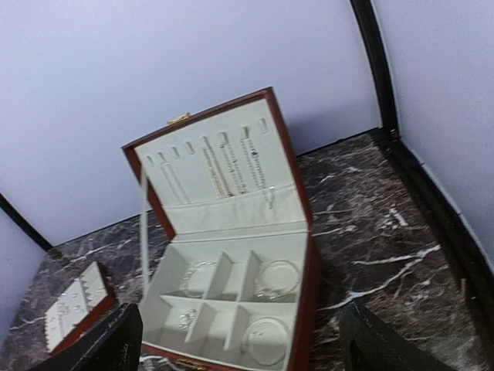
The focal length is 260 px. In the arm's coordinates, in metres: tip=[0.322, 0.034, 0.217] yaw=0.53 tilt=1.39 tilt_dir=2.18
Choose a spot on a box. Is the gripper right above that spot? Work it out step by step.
Box: at (304, 309)
Where the gripper would land: below the image
Offset right in the image ≈ -0.006 m
Offset up in the image ≈ 0.080 m
Image right, in the arm's axes = (cos(yaw), sin(yaw)) = (cos(0.53), sin(0.53)) = (0.863, 0.506)
Image up, in the arm's axes = (-sin(yaw), cos(yaw)) = (-0.506, 0.863)
Move = offset right × image right + offset up × image up = -0.006 × (0.863, 0.506) + 0.080 × (-0.506, 0.863) = (-0.046, 0.066) m
New position = tip + move = (0.322, 0.034) + (-0.046, 0.066) = (0.276, 0.100) m
Distance to move = √((-0.046)² + 0.066²) = 0.080 m
Lined up (within 0.02 m)? 0.080 ≥ 0.02, so no
